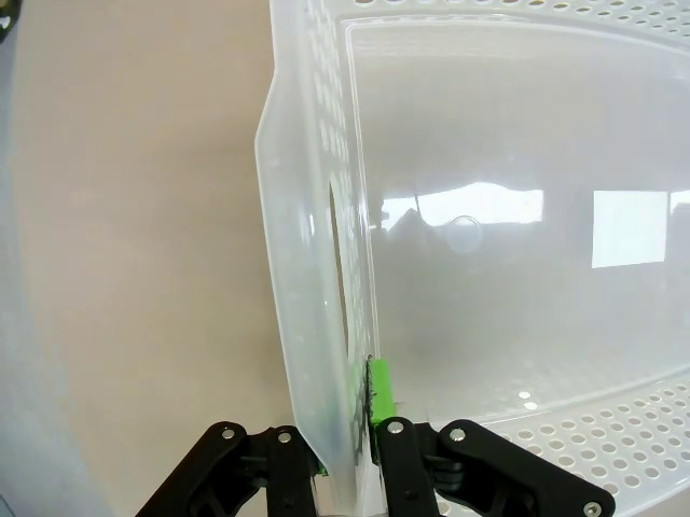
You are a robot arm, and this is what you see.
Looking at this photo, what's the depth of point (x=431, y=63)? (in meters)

0.140 metres

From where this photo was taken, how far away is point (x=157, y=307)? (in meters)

0.202 metres

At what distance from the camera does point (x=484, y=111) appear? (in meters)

0.144 metres

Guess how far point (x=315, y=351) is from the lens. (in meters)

0.087 metres

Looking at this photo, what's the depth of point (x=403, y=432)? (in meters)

0.101 metres

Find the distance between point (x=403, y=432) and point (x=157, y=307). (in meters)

0.159 metres

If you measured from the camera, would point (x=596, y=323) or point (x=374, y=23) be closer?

point (x=374, y=23)

